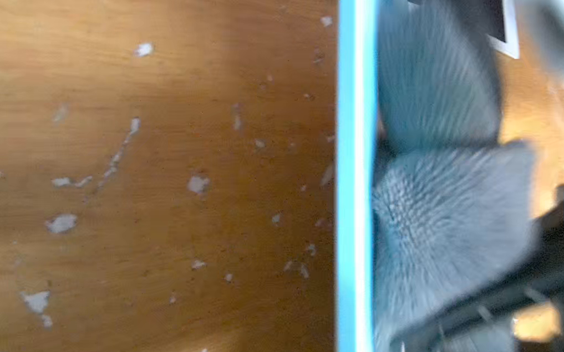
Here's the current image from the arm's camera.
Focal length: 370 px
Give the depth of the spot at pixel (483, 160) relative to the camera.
9.7 cm

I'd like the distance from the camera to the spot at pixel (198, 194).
16.9 cm

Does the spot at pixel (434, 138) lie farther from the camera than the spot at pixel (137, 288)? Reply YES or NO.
NO

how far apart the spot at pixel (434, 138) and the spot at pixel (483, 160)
1.5 cm

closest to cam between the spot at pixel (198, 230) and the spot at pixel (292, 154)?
the spot at pixel (198, 230)

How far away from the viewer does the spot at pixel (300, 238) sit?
19.6 cm

